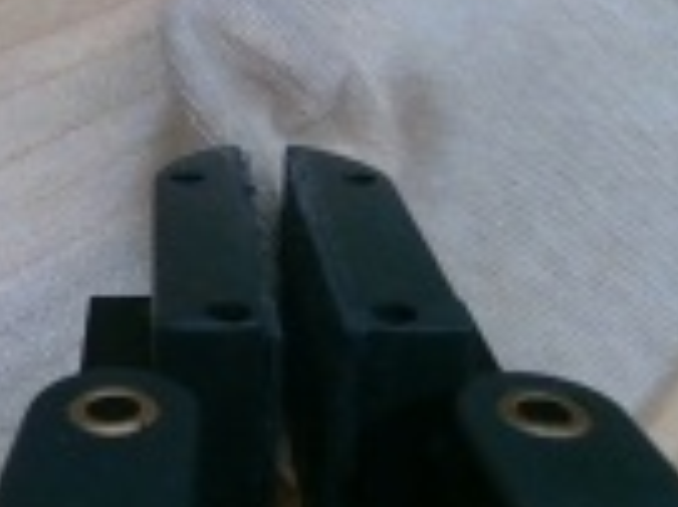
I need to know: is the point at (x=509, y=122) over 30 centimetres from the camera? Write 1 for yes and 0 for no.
0

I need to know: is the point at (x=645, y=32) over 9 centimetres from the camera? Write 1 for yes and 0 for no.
1

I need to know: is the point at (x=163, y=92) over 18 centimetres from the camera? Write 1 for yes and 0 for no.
0

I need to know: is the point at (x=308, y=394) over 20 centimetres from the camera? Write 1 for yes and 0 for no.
0

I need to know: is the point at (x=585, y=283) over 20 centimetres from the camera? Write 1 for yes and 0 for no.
0

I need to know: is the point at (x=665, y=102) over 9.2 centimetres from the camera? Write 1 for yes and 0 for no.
1

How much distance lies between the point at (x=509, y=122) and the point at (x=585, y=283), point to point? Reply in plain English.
~2.3 centimetres

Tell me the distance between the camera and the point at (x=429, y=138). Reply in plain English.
Somewhere near 12.7 centimetres.

